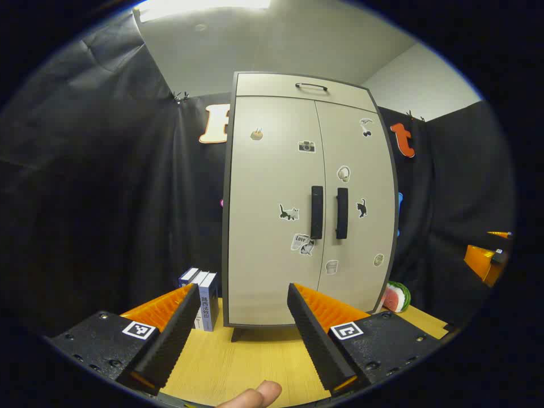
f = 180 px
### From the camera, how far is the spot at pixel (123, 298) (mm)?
433 mm

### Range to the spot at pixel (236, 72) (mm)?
473 mm

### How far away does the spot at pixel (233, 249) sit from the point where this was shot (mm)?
432 mm

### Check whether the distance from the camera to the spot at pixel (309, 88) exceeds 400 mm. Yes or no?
yes

